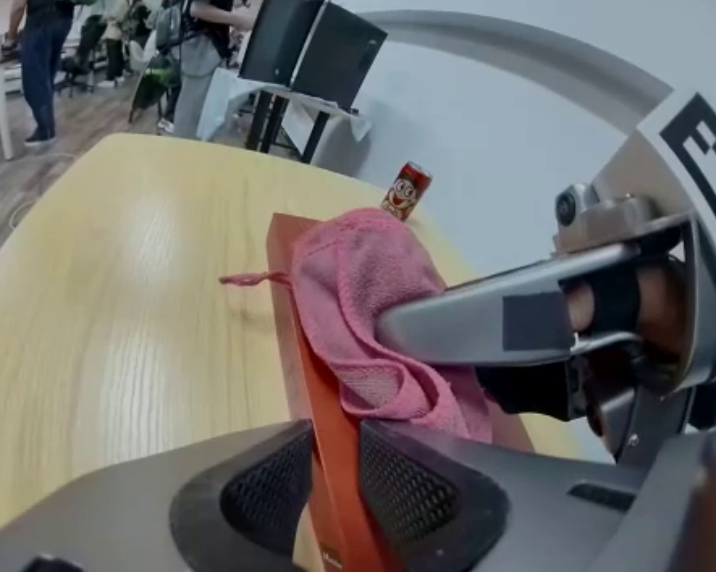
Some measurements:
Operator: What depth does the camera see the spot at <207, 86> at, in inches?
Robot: Depth: 41.1 in.
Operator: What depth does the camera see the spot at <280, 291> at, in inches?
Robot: Depth: 6.2 in.
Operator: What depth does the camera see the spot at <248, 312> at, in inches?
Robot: Depth: 6.3 in.
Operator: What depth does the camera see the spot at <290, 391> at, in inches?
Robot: Depth: 5.1 in.
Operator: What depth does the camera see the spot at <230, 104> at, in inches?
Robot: Depth: 42.5 in.
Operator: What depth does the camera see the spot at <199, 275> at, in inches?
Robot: Depth: 6.3 in.
